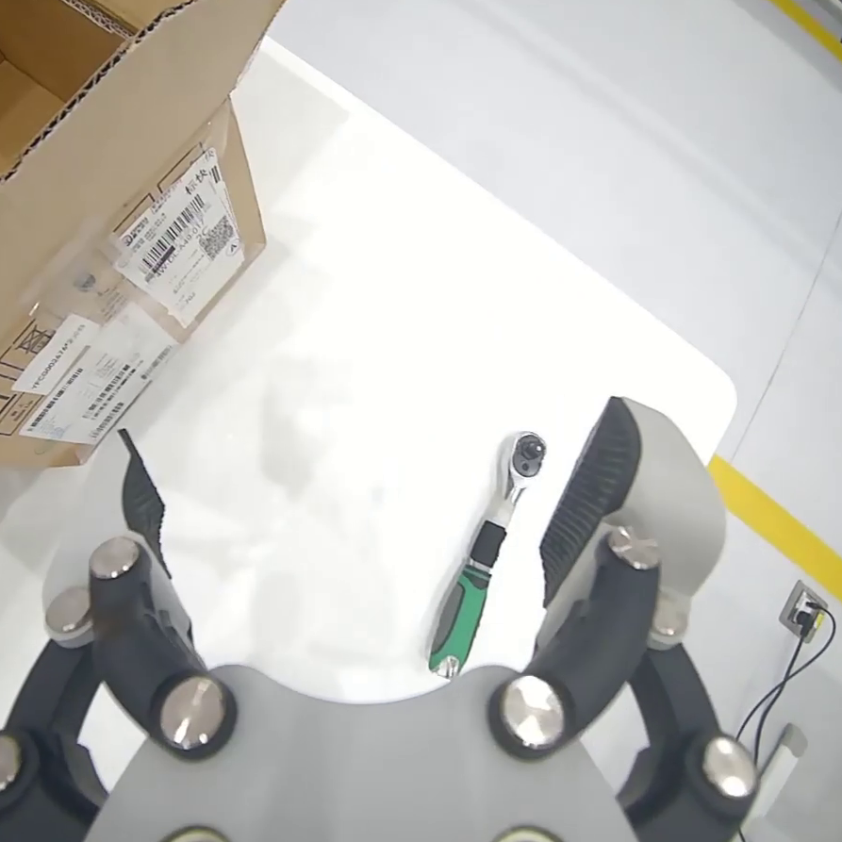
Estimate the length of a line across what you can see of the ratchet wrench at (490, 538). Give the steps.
True size ≈ 19.0 cm
Opposite edges: (439, 674), (531, 432)
Size in pixels = √((531 − 439)² + (674 − 432)²) = 259 px
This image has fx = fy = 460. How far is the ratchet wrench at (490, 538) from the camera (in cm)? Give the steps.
Depth = focal length × true size ÷ size in pixels = 460 × 19.0 ÷ 259 = 33.7 cm
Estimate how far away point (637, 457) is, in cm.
8.2
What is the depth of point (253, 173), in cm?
38.3
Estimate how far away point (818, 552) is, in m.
1.073
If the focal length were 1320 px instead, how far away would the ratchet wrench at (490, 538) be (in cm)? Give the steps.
Depth = focal length × true size ÷ size in pixels = 1320 × 19.0 ÷ 259 = 96.8 cm
